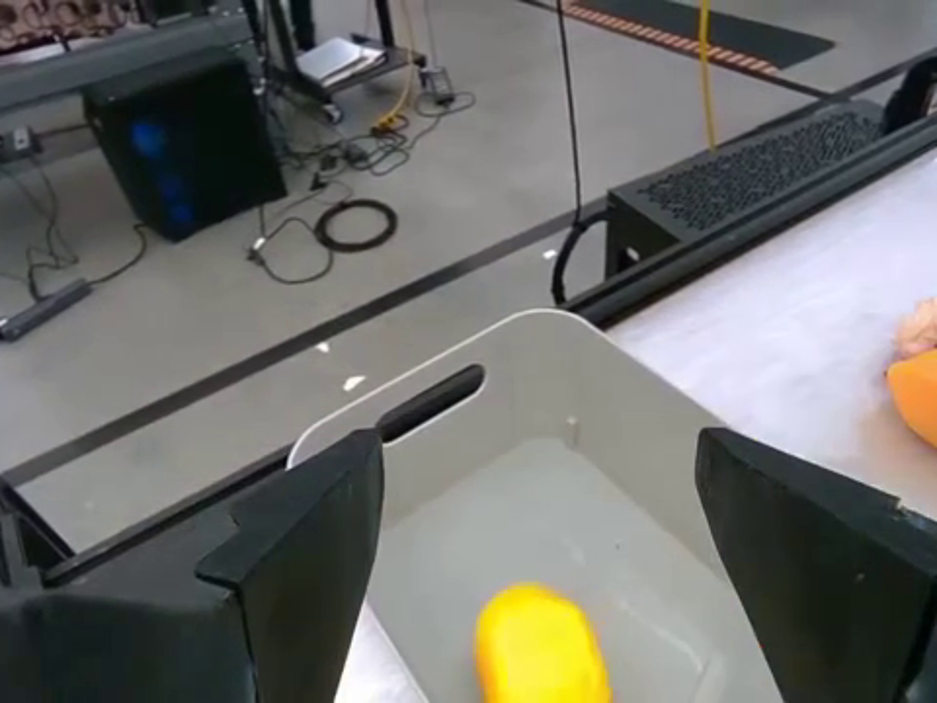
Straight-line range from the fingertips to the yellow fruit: 13.6cm.
